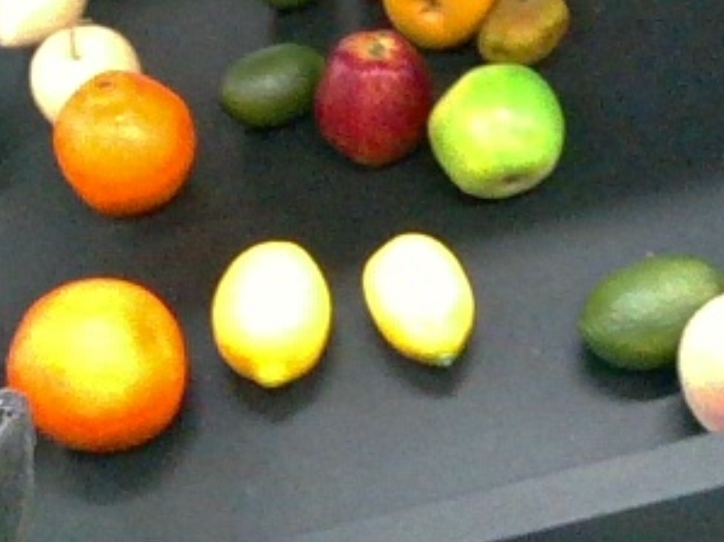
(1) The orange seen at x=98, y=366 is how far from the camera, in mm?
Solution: Its depth is about 512 mm.
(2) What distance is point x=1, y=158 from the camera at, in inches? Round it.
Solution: Depth: 30 in.
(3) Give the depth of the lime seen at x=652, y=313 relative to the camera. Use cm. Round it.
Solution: Somewhere near 51 cm.
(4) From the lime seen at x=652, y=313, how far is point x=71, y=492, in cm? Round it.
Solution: 33 cm or so.
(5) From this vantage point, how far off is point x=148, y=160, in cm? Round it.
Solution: Somewhere near 64 cm.
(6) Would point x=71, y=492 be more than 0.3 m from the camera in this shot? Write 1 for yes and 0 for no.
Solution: 1
